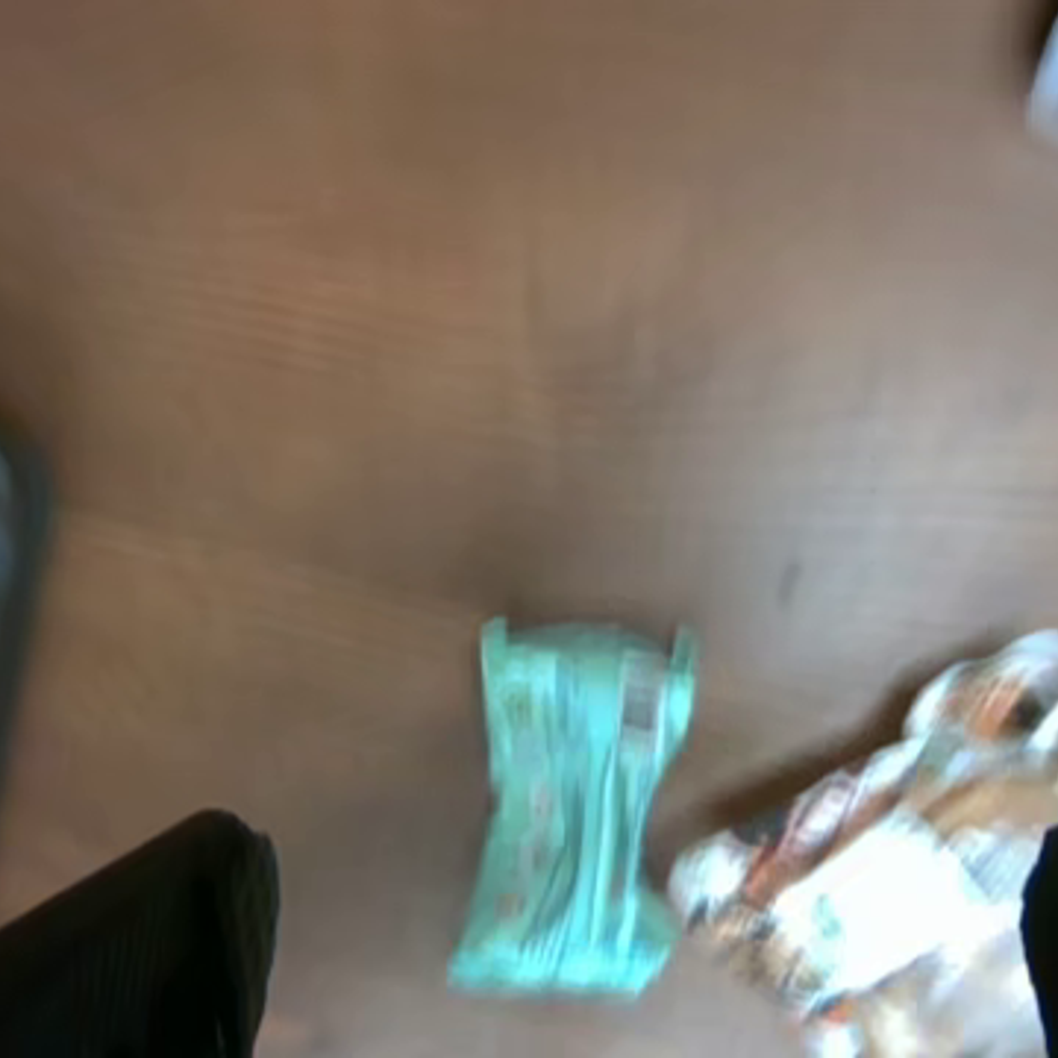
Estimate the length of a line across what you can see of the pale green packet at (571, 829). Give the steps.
Physical size ≈ 11.9 cm
Endpoints: (561, 992), (585, 628)
Apparent size = √((585 − 561)² + (992 − 628)²) = 365 px
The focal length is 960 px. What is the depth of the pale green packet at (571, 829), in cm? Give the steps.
Depth = focal length × physical size ÷ apparent size = 960 × 11.9 ÷ 365 = 31.3 cm
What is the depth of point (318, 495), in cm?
35.4
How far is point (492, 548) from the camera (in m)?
0.35
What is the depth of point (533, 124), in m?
0.35
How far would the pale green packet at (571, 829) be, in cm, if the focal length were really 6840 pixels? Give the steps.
Depth = focal length × physical size ÷ apparent size = 6840 × 11.9 ÷ 365 = 223.0 cm
